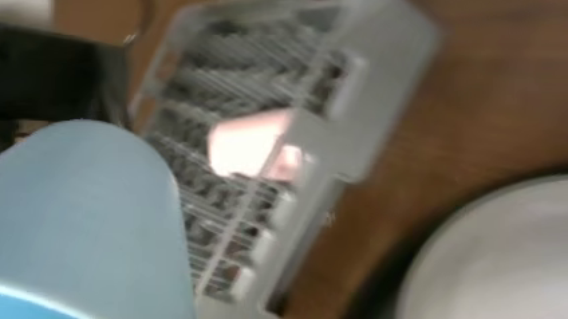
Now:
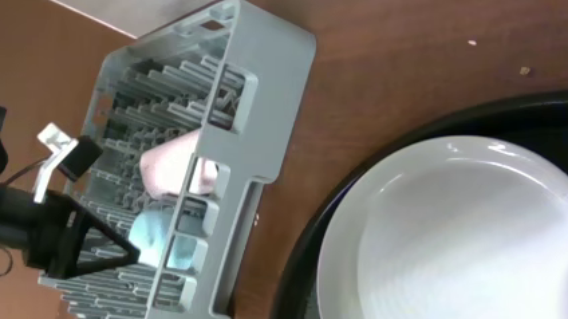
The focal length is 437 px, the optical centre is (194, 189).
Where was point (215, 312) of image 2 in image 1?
[265, 309]
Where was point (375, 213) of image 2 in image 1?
[486, 245]
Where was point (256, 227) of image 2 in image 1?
[328, 228]
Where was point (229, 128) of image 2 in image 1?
[319, 113]
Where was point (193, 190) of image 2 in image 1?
[267, 176]
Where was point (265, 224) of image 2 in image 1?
[339, 227]
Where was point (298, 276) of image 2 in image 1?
[373, 294]
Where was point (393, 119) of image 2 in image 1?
[528, 140]
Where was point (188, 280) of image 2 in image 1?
[244, 271]
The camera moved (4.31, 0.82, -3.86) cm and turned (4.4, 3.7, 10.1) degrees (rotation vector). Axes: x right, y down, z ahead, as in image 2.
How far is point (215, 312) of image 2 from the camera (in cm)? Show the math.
In image 1: (265, 309)
Lens distortion: small
Without the rotation = (265, 309) rotated by (-4.4, -3.7, -10.1) degrees = (261, 332)
Shift in x = 261 - 215 = 46 px
Pixels from centre = 261 - 194 = 67 px
Depth = (focal length × move right - pixels from centre × move ahead) / shift = (437 × 4.31 - 67 × (-3.86)) / 46 = (1883.47 - (-258.62)) / 46 = 2142.09 / 46 = 46.6 cm
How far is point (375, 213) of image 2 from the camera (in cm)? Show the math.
In image 1: (486, 245)
Lens distortion: small
Without the rotation = (486, 245) rotated by (-4.4, -3.7, -10.1) degrees = (457, 228)
Shift in x = 457 - 375 = 82 px
Pixels from centre = 457 - 194 = 263 px
Depth = (focal length × move right - pixels from centre × move ahead) / shift = (437 × 4.31 - 263 × (-3.86)) / 82 = (1883.47 - (-1015.18)) / 82 = 2898.65 / 82 = 35.3 cm
